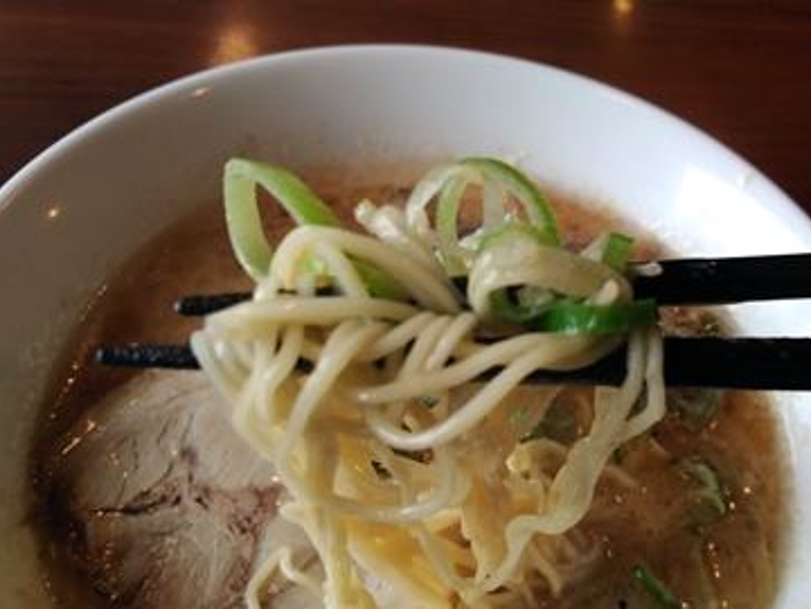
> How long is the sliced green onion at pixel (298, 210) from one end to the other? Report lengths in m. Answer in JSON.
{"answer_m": 0.039}
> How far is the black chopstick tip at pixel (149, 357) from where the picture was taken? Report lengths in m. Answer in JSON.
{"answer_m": 0.177}
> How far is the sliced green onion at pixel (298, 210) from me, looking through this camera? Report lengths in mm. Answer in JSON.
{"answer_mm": 189}
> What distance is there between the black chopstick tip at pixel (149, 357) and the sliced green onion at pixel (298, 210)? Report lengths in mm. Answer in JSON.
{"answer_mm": 35}
